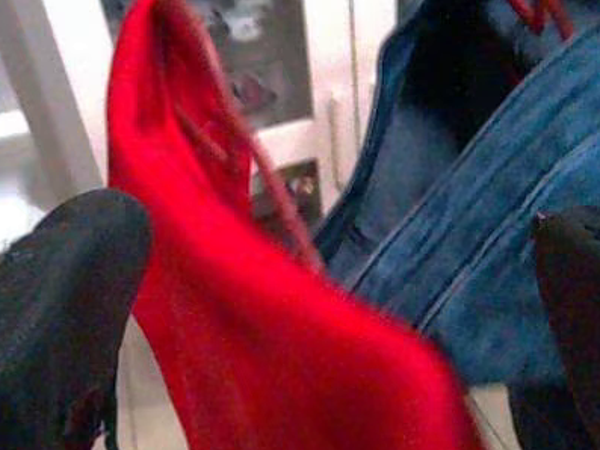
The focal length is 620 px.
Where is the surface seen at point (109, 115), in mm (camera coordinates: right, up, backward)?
(-64, 36, -201)

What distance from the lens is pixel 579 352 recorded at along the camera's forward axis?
0.289 feet

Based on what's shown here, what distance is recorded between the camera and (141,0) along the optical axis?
0.710ft

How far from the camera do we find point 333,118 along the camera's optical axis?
0.861 metres

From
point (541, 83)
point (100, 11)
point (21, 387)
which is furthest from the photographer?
point (100, 11)

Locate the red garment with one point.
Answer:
(254,334)

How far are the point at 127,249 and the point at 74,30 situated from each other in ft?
2.192

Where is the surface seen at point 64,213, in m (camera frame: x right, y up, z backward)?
(-0.033, 0.002, -0.084)

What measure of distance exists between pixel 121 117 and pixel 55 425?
0.147m

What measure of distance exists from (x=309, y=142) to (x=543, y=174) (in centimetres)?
69.2

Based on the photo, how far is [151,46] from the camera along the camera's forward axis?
0.215 m

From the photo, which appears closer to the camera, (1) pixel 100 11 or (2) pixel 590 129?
(2) pixel 590 129

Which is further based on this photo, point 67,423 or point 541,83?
point 541,83

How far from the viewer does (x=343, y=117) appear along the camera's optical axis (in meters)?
0.863

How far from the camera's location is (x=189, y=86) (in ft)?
0.750

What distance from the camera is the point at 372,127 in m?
0.296

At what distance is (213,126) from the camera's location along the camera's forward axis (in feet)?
0.763

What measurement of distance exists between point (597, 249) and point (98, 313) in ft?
0.217
